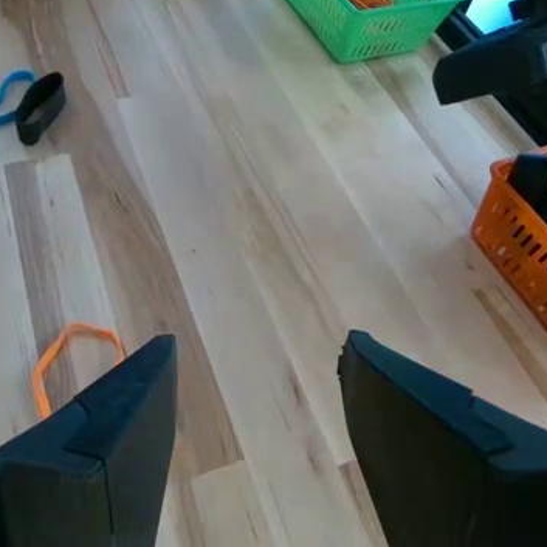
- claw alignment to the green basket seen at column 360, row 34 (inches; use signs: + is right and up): (+4, +4)
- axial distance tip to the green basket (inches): 14
